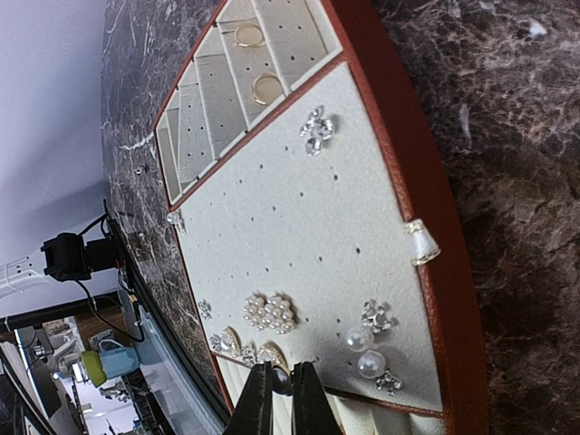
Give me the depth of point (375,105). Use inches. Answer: 2.4 in
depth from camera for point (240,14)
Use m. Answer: 0.103 m
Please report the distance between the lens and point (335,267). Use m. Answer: 0.080 m
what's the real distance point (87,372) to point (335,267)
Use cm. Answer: 87.8 cm
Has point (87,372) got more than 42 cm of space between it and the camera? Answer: yes
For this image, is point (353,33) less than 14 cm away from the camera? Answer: yes
